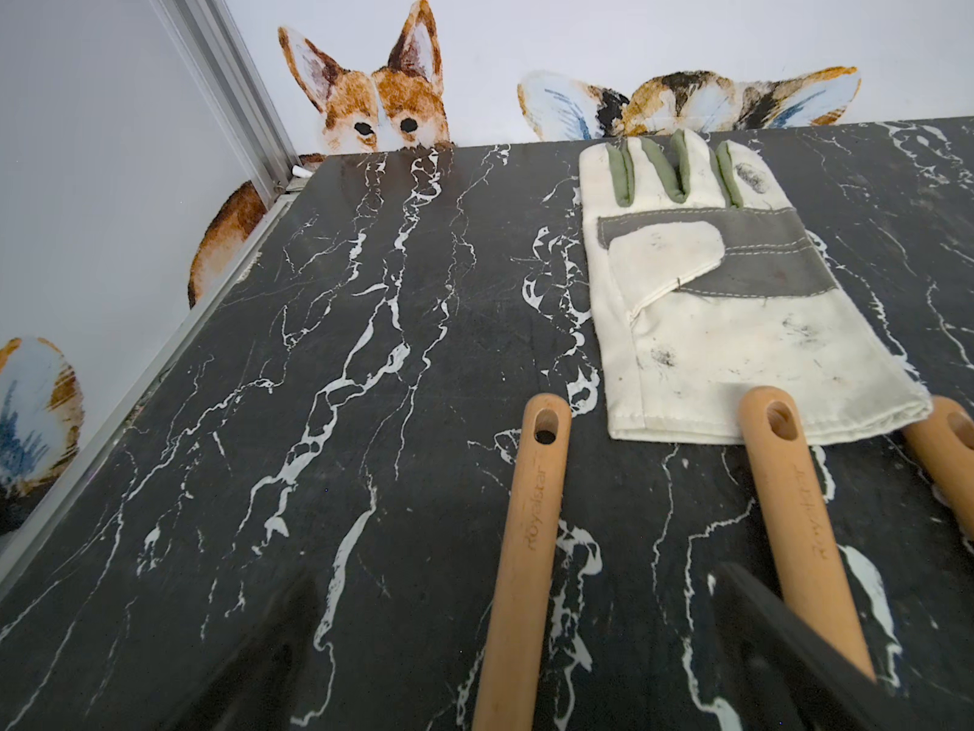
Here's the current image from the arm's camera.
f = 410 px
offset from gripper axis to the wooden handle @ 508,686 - left 0.3 centimetres / down 5.0 centimetres
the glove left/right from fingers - right 10.8 centimetres
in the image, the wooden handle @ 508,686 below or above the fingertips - below
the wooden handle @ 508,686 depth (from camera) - 12.2 centimetres
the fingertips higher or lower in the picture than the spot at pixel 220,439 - lower
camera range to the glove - 21.4 centimetres
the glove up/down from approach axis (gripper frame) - up 1.1 centimetres
